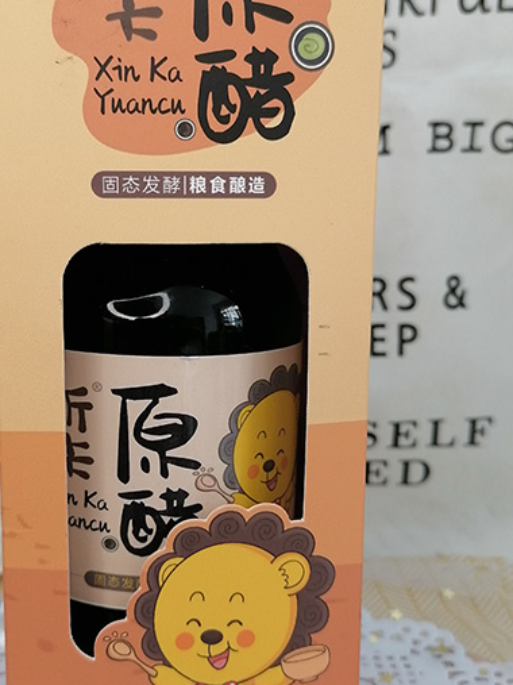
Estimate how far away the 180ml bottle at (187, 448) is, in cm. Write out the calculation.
Edge pixels: (92, 246), (92, 655)
Real size ≈ 9.4 cm
Size in the image = 655 - 246 = 409 px
Focal length ≈ 840 px
Distance = focal length * real size / size in the image = 840 * 9.4 / 409 = 19.3 cm
